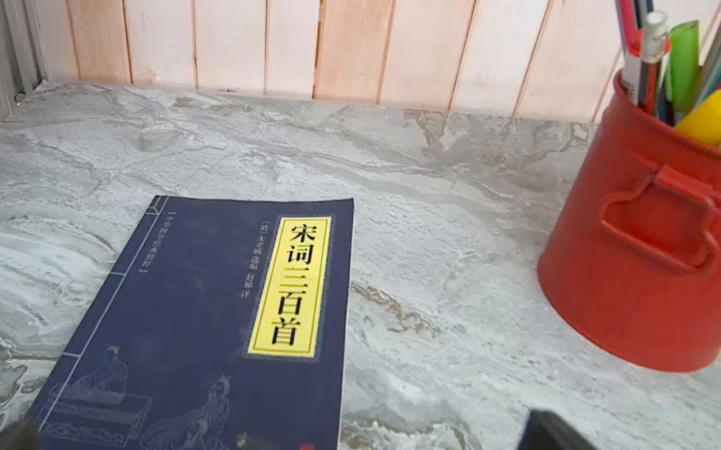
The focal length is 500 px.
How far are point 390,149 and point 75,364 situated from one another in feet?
0.86

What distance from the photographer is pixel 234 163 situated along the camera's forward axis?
356mm

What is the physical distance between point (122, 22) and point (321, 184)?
0.809 ft

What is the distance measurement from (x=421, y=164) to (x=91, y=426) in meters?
0.27

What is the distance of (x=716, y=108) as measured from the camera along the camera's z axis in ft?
0.68

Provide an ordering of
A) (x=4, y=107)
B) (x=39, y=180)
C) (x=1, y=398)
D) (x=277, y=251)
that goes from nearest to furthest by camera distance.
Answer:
(x=1, y=398)
(x=277, y=251)
(x=39, y=180)
(x=4, y=107)

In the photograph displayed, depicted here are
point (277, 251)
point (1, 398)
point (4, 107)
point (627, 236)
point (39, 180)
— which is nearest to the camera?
point (1, 398)

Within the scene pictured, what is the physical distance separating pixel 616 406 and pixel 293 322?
15.3 cm

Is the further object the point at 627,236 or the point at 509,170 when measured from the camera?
the point at 509,170

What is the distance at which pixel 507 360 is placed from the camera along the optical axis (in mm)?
272

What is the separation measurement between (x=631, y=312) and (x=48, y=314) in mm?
287

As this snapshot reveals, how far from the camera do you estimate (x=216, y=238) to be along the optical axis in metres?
0.28

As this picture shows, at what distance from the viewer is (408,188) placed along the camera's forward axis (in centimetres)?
36.4

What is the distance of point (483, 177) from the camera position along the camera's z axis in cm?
38.7

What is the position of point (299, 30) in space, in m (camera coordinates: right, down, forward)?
(-0.057, -0.167, 0.434)

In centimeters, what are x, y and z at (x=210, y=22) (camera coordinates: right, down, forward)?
(-13.8, -17.3, 42.1)

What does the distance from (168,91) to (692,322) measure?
1.280ft

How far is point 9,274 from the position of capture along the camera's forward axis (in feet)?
0.83

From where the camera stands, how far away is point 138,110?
392 mm

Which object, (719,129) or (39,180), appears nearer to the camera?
(719,129)

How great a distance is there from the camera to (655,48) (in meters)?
0.20

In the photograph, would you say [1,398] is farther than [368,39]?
No

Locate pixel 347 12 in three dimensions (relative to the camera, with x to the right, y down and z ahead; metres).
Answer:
(-0.013, -0.179, 0.429)
